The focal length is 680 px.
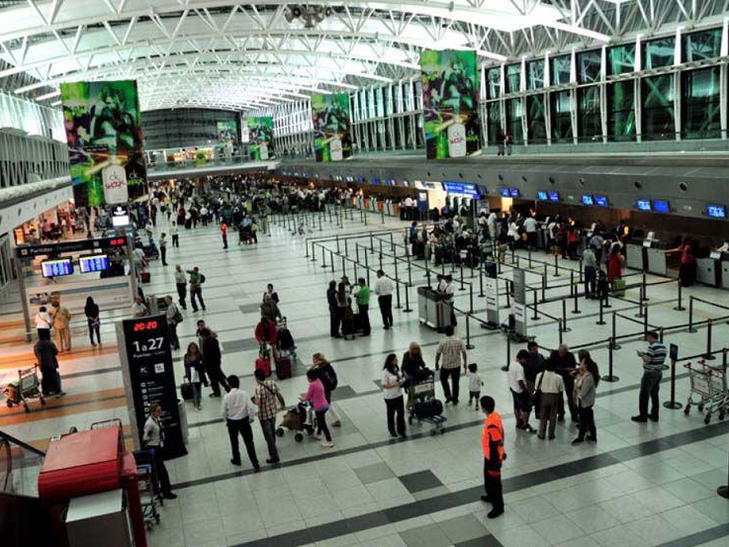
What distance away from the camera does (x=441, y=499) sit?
828 cm

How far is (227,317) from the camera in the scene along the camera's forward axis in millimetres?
18795

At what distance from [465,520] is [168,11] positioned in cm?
2426

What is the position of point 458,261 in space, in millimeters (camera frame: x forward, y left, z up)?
(23938, -3308, 418)

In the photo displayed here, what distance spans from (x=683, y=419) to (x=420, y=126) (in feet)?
137

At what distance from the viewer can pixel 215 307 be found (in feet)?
66.1

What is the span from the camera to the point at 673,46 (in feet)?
82.0

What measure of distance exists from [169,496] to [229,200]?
45325 millimetres

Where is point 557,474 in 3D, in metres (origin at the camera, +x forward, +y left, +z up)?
(8.68, -2.46, -2.56)

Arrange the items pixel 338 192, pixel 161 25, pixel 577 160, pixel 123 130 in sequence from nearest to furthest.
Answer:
pixel 123 130, pixel 577 160, pixel 161 25, pixel 338 192

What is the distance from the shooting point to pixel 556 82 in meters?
32.5

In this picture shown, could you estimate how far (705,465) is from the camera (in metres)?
8.62

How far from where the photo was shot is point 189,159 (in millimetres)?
72538

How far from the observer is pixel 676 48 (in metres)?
24.5

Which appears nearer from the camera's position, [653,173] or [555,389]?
[555,389]

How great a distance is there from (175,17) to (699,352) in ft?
118

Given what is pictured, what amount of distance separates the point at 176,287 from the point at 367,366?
10.9 meters

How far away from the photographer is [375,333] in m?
15.8

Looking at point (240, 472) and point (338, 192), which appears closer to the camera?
point (240, 472)

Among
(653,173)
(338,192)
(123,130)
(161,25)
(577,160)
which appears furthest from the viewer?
(338,192)

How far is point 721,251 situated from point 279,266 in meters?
15.0

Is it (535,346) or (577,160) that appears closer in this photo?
(535,346)

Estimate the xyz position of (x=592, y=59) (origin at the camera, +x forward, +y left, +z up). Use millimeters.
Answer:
(29601, -9869, 9275)
